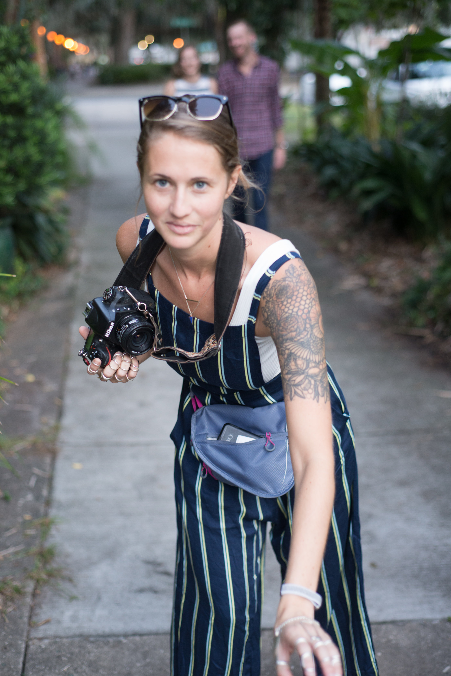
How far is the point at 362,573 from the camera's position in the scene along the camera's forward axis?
6.25 feet

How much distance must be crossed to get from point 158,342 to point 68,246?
5.67 metres

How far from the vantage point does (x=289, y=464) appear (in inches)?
67.6

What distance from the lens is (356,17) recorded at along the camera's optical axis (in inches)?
396

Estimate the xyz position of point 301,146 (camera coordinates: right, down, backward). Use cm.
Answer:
(124, -311, -1016)

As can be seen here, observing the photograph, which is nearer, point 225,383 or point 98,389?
point 225,383

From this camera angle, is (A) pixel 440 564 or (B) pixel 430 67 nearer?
(A) pixel 440 564

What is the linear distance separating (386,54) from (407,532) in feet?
20.8

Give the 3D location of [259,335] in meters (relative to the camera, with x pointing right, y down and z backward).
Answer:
(0.09, -0.01, -1.61)

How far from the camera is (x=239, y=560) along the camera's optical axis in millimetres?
1721

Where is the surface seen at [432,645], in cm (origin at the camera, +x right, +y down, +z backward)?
(77, 114, -231)

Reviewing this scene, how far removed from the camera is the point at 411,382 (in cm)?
423

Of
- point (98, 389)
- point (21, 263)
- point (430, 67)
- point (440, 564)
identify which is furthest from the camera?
point (430, 67)

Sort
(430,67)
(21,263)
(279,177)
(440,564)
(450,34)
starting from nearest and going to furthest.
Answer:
(440,564) < (21,263) < (450,34) < (279,177) < (430,67)

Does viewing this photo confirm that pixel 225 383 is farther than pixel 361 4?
No

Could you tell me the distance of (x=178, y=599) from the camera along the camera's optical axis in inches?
75.1

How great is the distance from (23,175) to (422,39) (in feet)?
14.5

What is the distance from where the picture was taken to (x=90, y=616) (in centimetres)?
247

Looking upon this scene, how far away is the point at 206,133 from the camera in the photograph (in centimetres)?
145

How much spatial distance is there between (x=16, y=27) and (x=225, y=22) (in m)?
9.27

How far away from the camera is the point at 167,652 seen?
2314 millimetres

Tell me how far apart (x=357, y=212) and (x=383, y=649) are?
605cm

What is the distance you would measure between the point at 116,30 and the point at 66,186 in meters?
33.1
